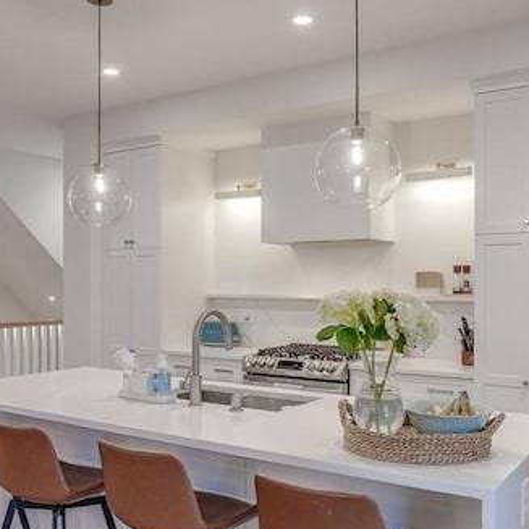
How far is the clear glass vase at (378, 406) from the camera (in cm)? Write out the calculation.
Opposite edges: (388, 381), (388, 434)
True span ≈ 15.5 cm
Span in pixels = 434 − 381 = 53 px
Focal length ≈ 670 px
Distance from the camera = focal length × true span ÷ span in pixels = 670 × 15.5 ÷ 53 = 195.9 cm
